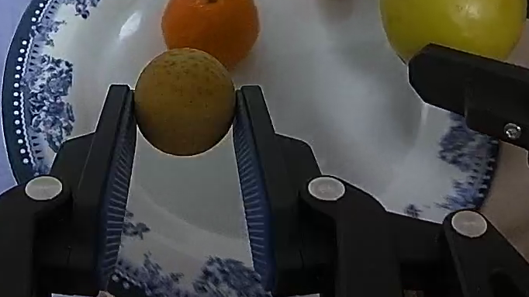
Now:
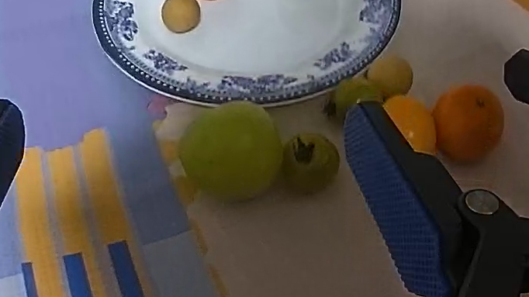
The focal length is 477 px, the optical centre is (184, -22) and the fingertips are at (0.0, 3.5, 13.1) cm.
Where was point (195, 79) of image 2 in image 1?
[158, 262]
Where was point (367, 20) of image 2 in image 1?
[451, 160]
